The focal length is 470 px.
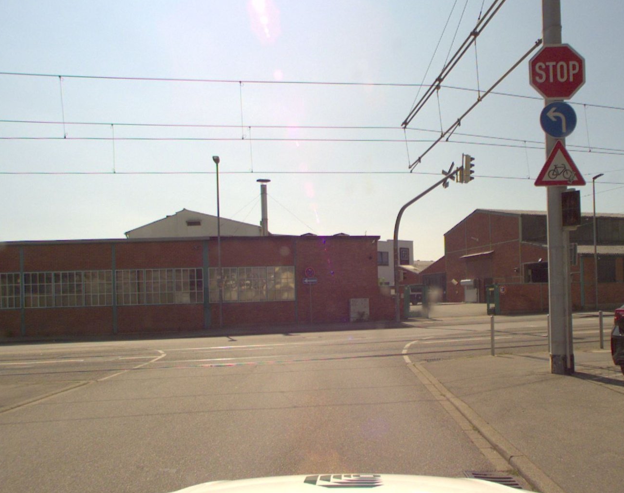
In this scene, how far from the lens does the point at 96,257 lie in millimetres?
26938

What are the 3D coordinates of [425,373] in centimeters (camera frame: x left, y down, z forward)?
(-210, 231, 835)

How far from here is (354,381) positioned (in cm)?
761

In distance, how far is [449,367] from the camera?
8549 mm

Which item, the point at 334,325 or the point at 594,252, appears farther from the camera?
the point at 594,252

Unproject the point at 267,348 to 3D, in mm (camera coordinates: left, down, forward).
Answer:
(1243, 2858, 13120)

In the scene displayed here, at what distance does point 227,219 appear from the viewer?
142 ft

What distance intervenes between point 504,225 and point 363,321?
2065 centimetres

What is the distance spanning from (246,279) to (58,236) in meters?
10.5

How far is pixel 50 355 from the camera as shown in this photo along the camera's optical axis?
42.2 ft

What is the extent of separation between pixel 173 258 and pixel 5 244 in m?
9.25

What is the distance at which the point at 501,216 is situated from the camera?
4080 cm

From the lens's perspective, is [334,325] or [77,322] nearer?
[334,325]

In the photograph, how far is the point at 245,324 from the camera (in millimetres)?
26011

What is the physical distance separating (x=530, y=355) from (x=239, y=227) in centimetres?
3579

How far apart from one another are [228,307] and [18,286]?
11.6 metres

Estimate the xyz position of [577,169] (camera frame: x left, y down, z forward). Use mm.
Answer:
(-4244, -1194, 7439)

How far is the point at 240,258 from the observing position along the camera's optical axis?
89.1 feet

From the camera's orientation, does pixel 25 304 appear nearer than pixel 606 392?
No

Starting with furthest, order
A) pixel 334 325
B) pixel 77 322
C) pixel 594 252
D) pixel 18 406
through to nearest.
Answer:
pixel 594 252, pixel 77 322, pixel 334 325, pixel 18 406

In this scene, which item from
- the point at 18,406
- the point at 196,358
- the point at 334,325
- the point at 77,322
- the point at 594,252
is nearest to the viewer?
the point at 18,406

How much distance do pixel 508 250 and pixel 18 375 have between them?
38.1 metres

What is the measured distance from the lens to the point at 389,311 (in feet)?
92.2
